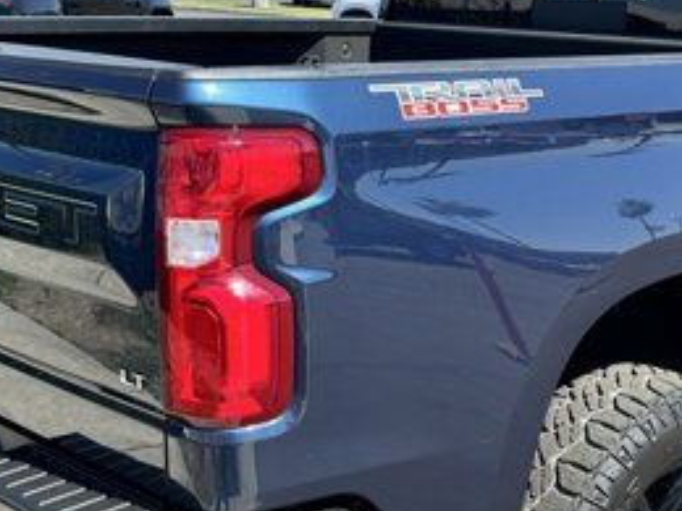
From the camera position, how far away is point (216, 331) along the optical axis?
81.9 inches

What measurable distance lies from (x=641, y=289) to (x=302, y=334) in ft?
2.82

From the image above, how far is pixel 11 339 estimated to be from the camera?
2503mm

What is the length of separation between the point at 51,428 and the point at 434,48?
7.71ft

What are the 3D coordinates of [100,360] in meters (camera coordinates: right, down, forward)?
(-0.40, 0.17, 2.30)

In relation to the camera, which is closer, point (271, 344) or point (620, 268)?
point (271, 344)

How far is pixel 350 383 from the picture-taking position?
85.8 inches

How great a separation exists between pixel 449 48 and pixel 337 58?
49cm

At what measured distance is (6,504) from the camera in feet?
7.62

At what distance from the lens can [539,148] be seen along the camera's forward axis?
7.83ft

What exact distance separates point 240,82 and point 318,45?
265 centimetres

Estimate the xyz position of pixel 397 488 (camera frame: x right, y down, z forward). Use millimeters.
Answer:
(98, 398, 2285)

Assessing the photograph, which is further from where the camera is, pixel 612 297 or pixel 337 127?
pixel 612 297

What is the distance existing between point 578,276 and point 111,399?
33.8 inches

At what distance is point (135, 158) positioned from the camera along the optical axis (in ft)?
7.01

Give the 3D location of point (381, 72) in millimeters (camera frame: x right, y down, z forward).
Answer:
(67, -304, 2182)

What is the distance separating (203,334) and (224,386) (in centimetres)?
9

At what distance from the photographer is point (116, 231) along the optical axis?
2182mm

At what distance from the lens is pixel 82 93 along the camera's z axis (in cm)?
218

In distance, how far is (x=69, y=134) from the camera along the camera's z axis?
2.26m
